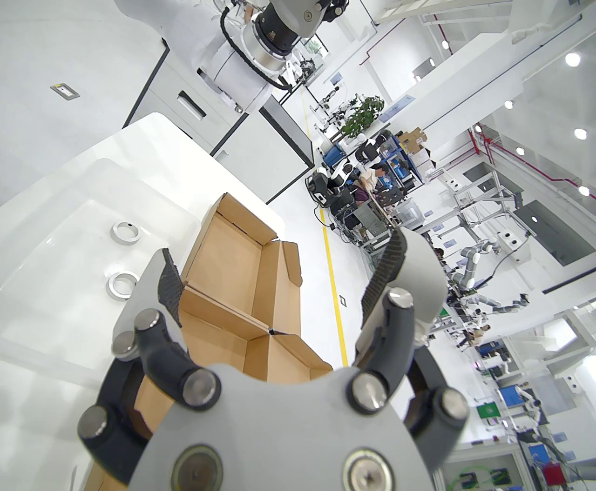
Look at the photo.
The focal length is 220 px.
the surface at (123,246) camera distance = 40.8 cm
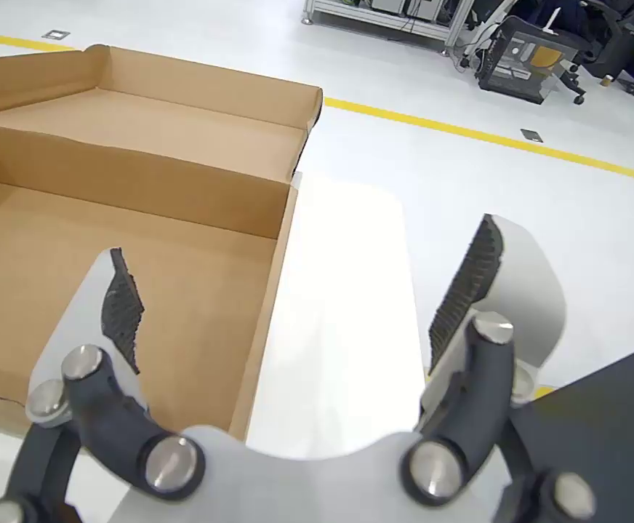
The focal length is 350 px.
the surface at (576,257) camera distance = 147.4 cm
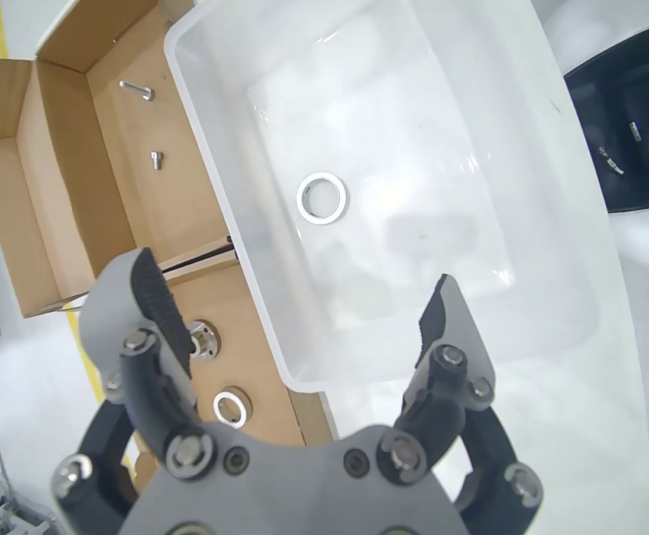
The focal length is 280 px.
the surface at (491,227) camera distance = 24.0 cm
